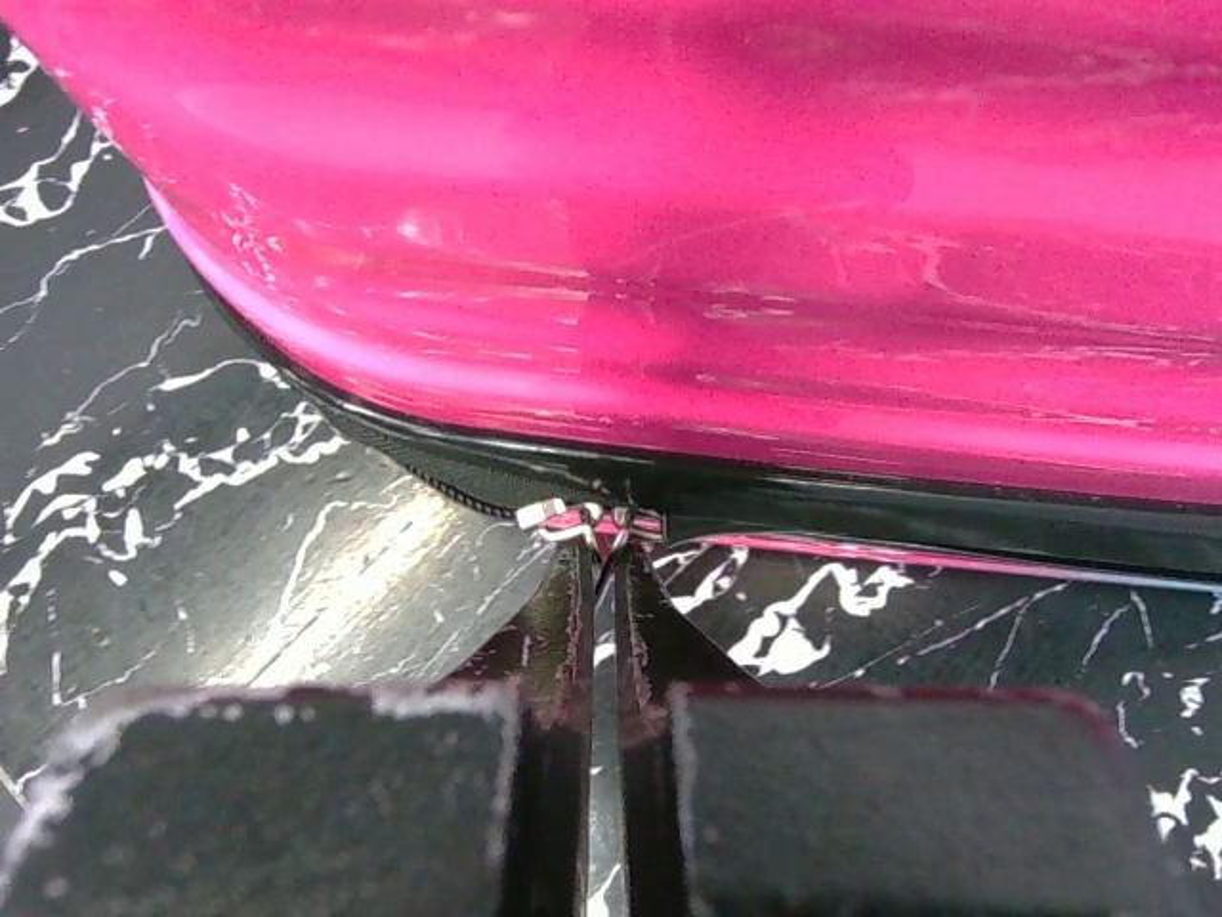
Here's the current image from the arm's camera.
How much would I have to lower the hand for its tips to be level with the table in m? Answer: 0.099 metres
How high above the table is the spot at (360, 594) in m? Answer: 0.000 metres
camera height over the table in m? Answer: 0.248 metres
